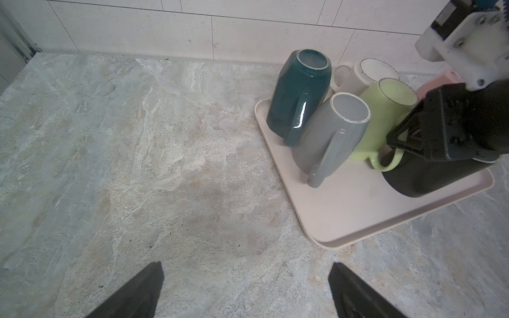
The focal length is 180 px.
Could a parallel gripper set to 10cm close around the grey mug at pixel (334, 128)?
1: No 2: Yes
2: Yes
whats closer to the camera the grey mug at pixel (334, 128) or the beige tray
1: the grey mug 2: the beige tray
1: the grey mug
